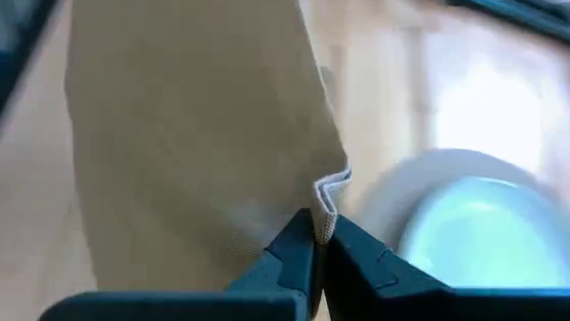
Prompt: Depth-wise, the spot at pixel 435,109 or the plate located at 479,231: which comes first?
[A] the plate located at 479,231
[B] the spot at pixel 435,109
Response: A

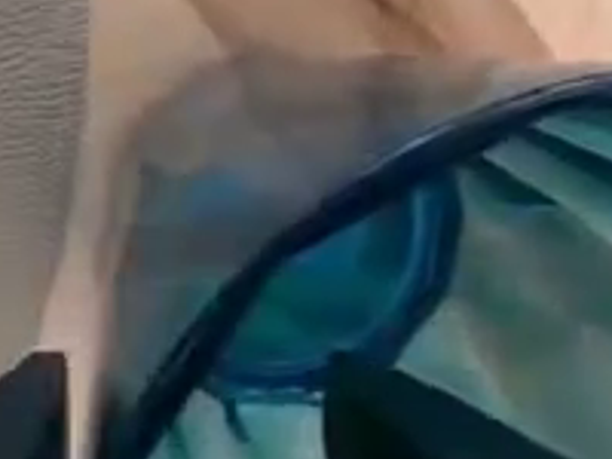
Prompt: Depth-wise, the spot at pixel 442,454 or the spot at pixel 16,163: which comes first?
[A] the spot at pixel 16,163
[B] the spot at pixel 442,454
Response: B

